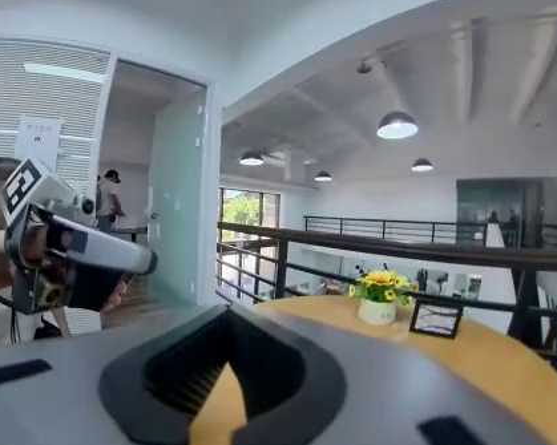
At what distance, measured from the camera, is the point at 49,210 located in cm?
10.5

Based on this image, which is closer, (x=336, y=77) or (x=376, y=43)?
(x=376, y=43)

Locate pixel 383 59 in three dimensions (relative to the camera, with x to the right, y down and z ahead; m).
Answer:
(1.541, -2.116, 2.167)

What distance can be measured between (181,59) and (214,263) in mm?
1854

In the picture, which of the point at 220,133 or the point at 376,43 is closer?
the point at 376,43

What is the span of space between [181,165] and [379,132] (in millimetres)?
2262

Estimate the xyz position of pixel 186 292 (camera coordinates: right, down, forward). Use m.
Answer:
(-0.845, 0.693, 1.725)

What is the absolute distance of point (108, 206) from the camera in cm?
217.6

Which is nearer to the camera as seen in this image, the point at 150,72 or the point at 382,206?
the point at 150,72

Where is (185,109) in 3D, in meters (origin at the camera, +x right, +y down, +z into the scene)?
(-0.863, -1.108, 1.618)

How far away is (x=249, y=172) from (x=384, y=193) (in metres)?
3.682

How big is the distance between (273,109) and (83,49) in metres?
3.422

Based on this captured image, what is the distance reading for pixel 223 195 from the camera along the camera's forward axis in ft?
15.416

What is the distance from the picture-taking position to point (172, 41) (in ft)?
3.740

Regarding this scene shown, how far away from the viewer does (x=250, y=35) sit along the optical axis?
1.392 m

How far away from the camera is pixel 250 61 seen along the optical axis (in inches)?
54.69

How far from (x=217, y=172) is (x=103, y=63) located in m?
1.274

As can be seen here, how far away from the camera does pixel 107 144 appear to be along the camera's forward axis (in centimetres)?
228.2

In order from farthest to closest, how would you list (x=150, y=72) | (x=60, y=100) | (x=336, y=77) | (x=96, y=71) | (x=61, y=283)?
(x=336, y=77) > (x=150, y=72) > (x=96, y=71) > (x=60, y=100) > (x=61, y=283)

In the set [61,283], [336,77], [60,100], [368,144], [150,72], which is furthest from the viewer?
[368,144]

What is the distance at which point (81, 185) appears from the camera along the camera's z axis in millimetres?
870

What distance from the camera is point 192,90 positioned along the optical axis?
1493 millimetres

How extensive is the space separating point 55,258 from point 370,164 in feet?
19.707
